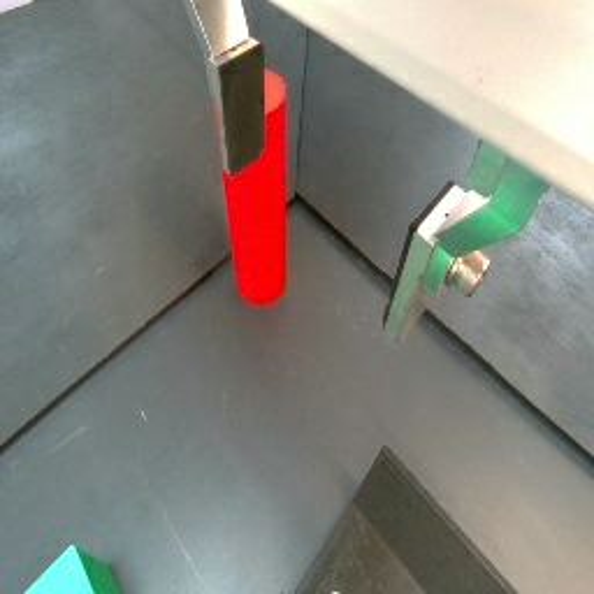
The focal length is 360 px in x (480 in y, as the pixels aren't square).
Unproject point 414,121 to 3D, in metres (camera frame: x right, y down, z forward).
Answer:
(0.119, -0.128, 0.347)

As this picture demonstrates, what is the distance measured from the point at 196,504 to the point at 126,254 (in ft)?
0.558

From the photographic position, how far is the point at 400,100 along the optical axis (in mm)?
355

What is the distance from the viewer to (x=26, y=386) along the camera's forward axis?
0.931ft

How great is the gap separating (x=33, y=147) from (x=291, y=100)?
0.248 metres

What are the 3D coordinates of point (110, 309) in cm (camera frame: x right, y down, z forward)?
(-15.6, 0.7, 31.3)

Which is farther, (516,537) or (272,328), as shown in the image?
(272,328)

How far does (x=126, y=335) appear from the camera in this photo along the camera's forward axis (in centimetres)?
32.1

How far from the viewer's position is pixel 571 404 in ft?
0.918

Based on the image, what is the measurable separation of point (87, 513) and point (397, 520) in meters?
0.222

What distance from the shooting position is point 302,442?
0.289 meters

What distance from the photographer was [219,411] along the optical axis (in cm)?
30.0

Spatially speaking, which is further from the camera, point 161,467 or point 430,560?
point 161,467

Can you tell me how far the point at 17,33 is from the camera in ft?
0.900

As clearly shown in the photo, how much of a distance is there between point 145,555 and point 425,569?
0.190m

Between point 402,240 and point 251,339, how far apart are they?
160mm

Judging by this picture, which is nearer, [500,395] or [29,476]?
[29,476]

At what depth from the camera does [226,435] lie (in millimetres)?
291

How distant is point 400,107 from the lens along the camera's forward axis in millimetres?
355

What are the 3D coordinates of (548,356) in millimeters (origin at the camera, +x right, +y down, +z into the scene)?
(207, 34, 288)

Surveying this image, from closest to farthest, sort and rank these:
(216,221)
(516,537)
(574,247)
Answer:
(516,537) < (574,247) < (216,221)

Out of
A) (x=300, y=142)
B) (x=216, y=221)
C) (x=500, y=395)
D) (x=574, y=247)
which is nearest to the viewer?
(x=574, y=247)

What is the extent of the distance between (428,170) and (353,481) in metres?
0.220
